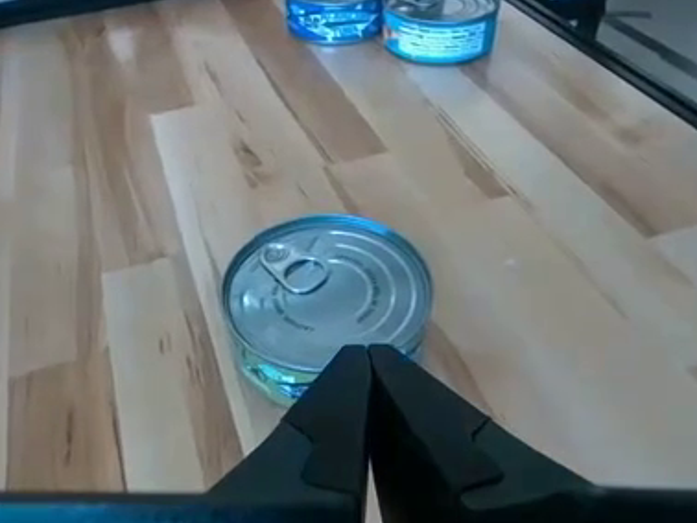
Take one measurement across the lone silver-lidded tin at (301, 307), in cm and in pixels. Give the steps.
True size: about 8.4 cm
Edges: (232, 334), (423, 261)
Size in pixels = sqrt((423 - 232)^2 + (334 - 261)^2) = 204 px
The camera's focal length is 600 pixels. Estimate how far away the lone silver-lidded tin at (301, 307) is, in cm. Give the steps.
Depth = focal length * true size / size in pixels = 600 * 8.4 / 204 = 24.7 cm
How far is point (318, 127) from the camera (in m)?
0.385
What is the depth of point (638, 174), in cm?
33.6
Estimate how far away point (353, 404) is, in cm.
7.9
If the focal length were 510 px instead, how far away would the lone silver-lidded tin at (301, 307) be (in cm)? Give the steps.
Depth = focal length * true size / size in pixels = 510 * 8.4 / 204 = 21.0 cm
